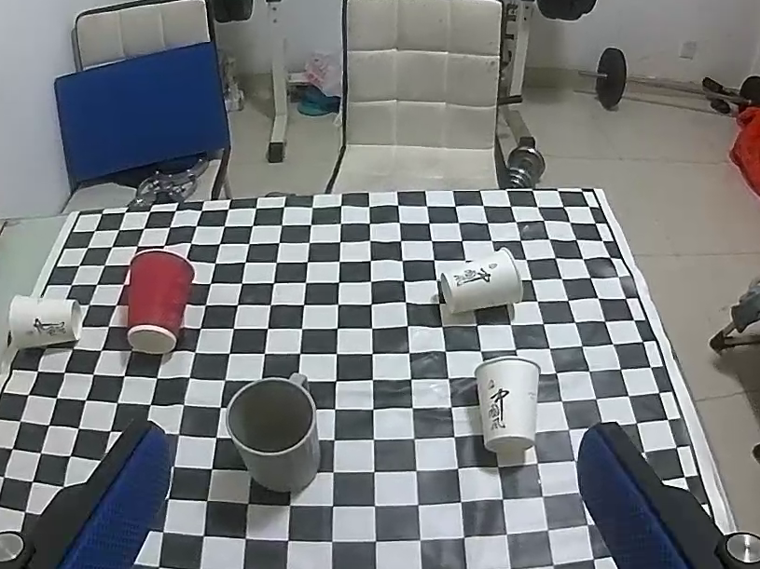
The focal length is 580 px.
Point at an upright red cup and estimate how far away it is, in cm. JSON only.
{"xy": [156, 299], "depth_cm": 67.4}
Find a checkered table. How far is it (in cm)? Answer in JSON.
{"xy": [378, 553], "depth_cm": 52.6}
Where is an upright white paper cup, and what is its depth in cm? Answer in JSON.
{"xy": [505, 409], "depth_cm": 57.8}
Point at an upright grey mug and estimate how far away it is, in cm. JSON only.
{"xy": [275, 434], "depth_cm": 57.2}
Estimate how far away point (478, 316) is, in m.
0.739
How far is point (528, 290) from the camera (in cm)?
77.1
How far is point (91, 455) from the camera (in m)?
0.590
